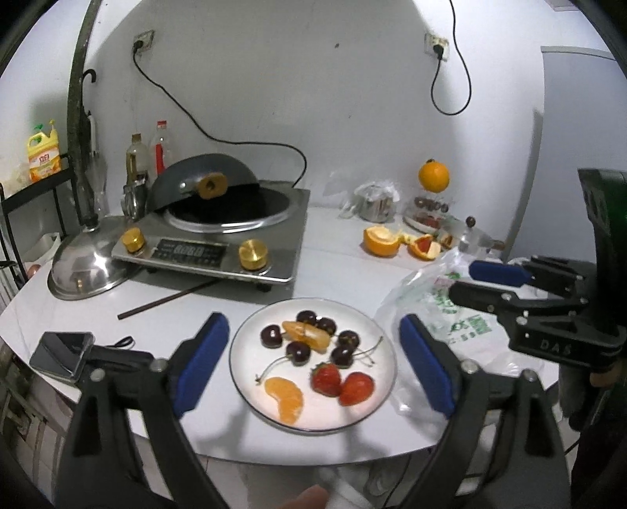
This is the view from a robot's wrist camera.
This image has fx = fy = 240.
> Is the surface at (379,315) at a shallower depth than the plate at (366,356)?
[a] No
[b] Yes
a
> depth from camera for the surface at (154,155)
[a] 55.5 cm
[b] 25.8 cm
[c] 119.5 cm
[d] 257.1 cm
a
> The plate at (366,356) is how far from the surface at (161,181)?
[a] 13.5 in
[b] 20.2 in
b
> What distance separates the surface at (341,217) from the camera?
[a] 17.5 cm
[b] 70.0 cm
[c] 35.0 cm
b
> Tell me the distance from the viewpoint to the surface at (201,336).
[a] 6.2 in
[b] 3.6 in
b
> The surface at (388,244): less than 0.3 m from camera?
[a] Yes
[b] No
b
